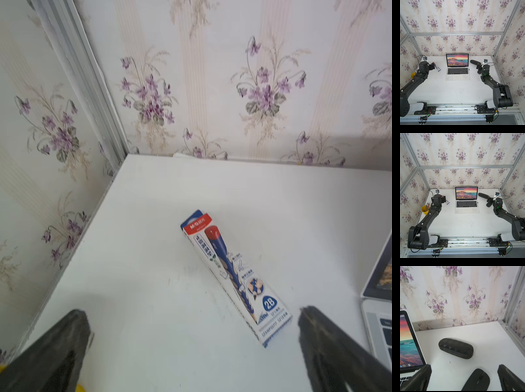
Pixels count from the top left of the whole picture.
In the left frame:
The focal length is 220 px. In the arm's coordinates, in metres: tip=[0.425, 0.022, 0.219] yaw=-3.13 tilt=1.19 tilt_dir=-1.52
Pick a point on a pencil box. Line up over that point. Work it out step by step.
Pencil box: pixel (235, 278)
Spot straight below the gripper: (212, 369)
Error right in the image ≈ 0.037 m
Error up in the image ≈ 0.092 m
Image right, in the arm's axes = (cos(yaw), sin(yaw)) = (cos(-3.13), sin(-3.13)) = (-1.000, -0.012)
Image up, in the arm's axes = (-sin(yaw), cos(yaw)) = (0.012, -1.000)
Move = error right * image right + error up * image up = 0.037 * (-1.000, -0.012) + 0.092 * (0.012, -1.000) = (-0.036, -0.092) m
Goal = tip + move = (0.425, 0.022) + (-0.036, -0.092) = (0.389, -0.070) m
Distance to move = sqrt((-0.036)^2 + (-0.092)^2) = 0.099 m
Lined up to begin with (within 0.02 m)? 0.099 >= 0.02, so no
